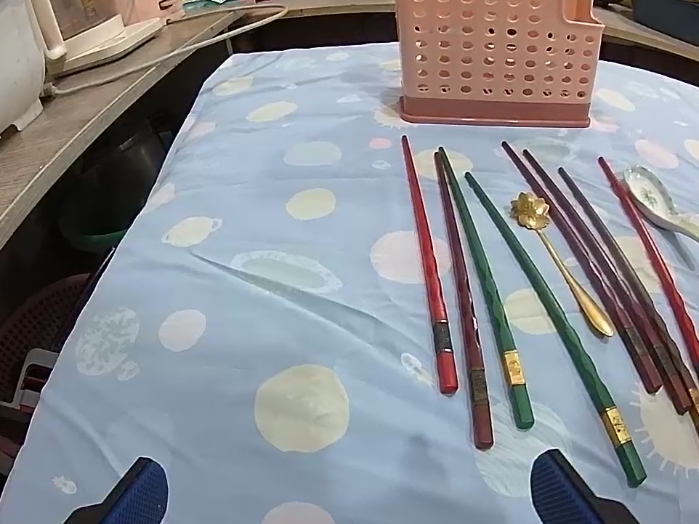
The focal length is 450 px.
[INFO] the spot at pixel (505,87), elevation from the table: 35 mm
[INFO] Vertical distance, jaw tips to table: 61 mm
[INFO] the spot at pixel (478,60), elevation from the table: 60 mm
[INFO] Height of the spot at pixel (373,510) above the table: 0 mm
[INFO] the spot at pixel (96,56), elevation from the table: 85 mm
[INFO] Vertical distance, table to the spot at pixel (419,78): 40 mm
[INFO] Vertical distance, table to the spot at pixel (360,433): 0 mm
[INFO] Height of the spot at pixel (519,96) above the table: 27 mm
